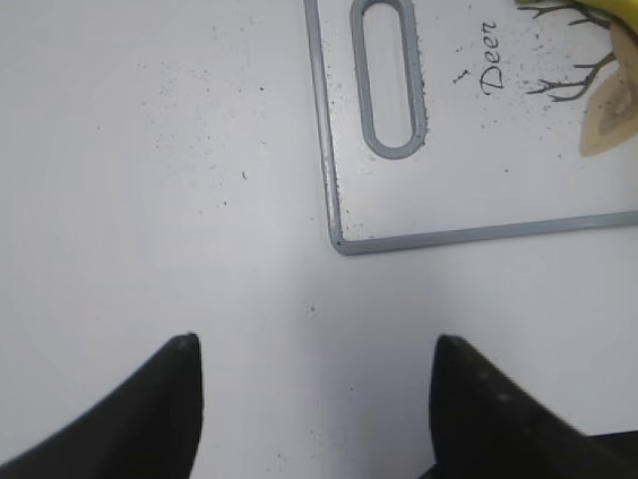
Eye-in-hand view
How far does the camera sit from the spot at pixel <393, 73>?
approximately 35.5 cm
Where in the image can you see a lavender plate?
I can't answer that: there isn't a lavender plate in the photo.
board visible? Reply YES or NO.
YES
